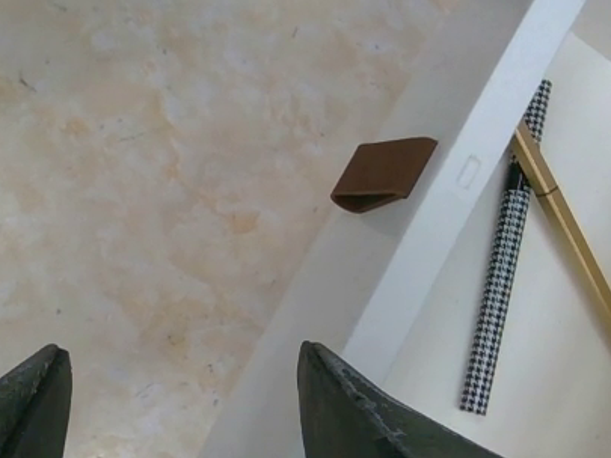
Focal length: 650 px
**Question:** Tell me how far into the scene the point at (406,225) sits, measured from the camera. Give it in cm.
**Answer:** around 17.8 centimetres

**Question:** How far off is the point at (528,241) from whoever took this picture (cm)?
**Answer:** around 26.4 centimetres

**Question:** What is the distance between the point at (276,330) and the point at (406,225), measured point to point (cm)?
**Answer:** around 6.8 centimetres

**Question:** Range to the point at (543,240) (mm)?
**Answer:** around 266 millimetres

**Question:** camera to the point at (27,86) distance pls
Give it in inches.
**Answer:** around 14.0 inches

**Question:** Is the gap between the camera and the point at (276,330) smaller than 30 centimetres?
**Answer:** yes

